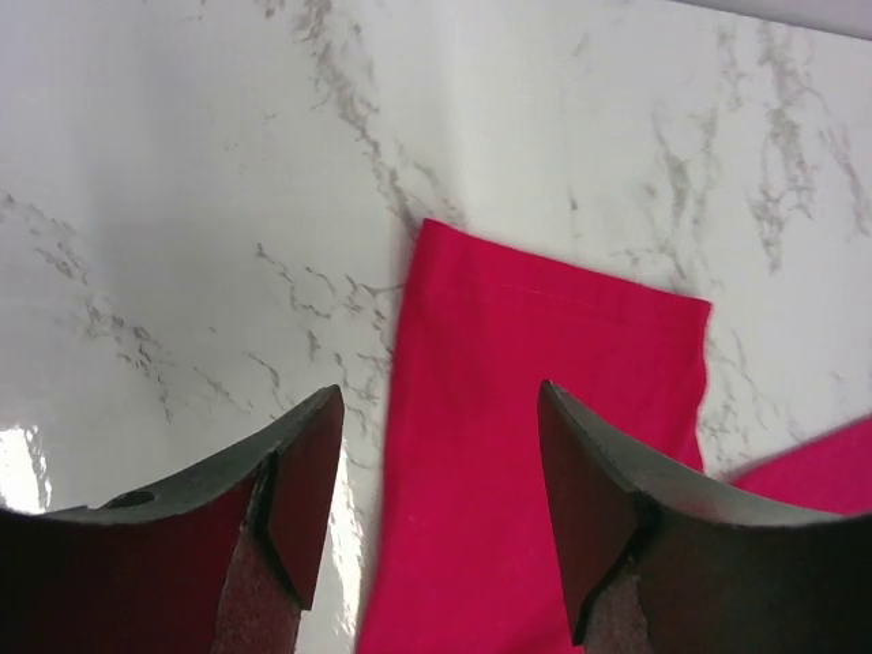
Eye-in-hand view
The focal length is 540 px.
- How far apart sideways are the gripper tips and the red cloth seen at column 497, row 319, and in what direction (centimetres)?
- My estimate is 2.3 centimetres to the right.
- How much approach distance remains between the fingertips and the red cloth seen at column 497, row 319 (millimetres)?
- Something like 53 millimetres.
